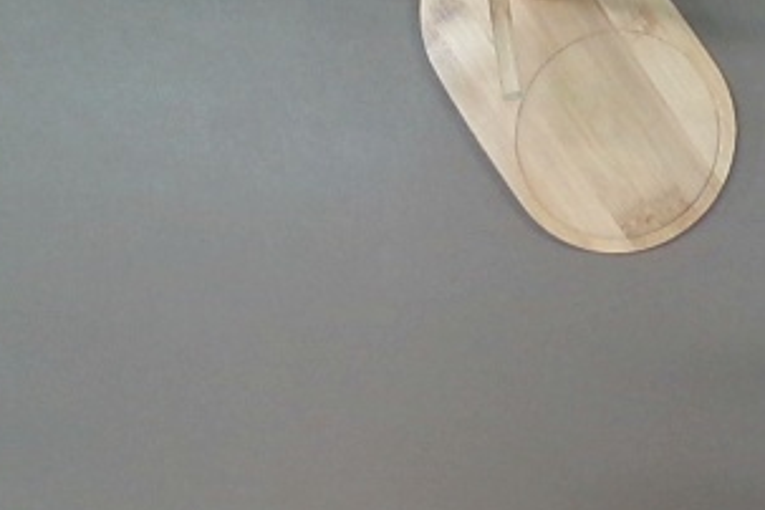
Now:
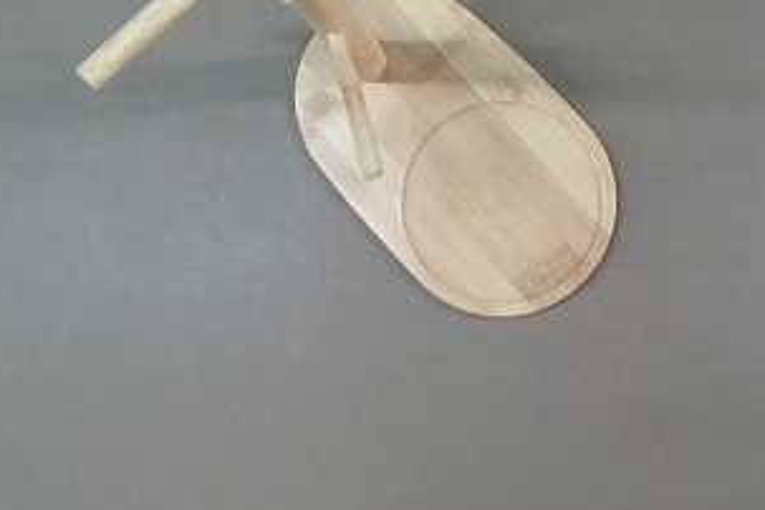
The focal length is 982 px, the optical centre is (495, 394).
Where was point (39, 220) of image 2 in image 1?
[143, 90]
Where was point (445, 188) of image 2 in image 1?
[562, 112]
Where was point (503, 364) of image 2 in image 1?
[593, 300]
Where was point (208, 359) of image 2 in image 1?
[298, 255]
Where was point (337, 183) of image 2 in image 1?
[452, 92]
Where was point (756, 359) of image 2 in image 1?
out of view
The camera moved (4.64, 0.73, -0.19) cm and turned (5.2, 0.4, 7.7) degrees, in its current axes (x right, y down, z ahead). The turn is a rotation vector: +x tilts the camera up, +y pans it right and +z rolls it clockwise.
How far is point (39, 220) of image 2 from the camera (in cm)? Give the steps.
Match in image 1: (143, 90)
Lens distortion: small
Without the rotation = (143, 90) rotated by (-5.2, -0.4, -7.7) degrees = (112, 233)
Shift in x = 112 - 39 = 73 px
Pixels from centre = 112 - 495 = -383 px
Depth = (focal length * move right - pixels from centre * move ahead) / shift = (982 * 4.64 - (-383) * (-0.19)) / 73 = (4556.48 - 72.77) / 73 = 4483.71 / 73 = 61.4 cm
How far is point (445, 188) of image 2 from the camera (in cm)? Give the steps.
Match in image 1: (562, 112)
Lens distortion: small
Without the rotation = (562, 112) rotated by (-5.2, -0.4, -7.7) degrees = (522, 200)
Shift in x = 522 - 445 = 77 px
Pixels from centre = 522 - 495 = 27 px
Depth = (focal length * move right - pixels from centre * move ahead) / shift = (982 * 4.64 - 27 * (-0.19)) / 77 = (4556.48 - (-5.13)) / 77 = 4561.61 / 77 = 59.2 cm
